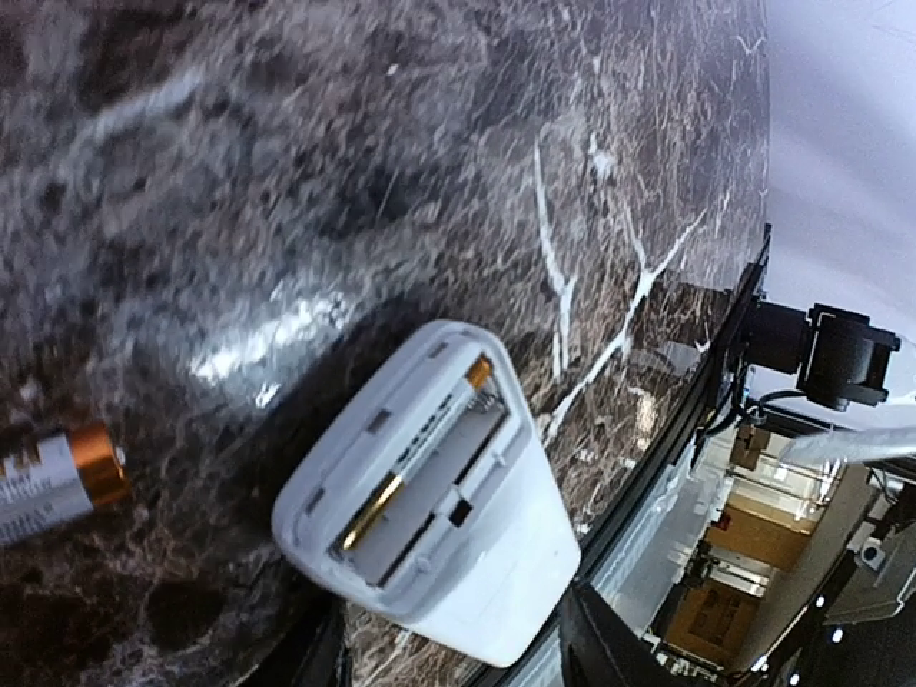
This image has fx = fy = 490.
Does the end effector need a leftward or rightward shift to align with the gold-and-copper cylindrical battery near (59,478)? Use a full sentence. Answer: With the gripper as reference, the gold-and-copper cylindrical battery near (59,478) sits to the left.
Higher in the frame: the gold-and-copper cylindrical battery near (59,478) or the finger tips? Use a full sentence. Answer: In the frame, the gold-and-copper cylindrical battery near (59,478) appears higher than the finger tips.
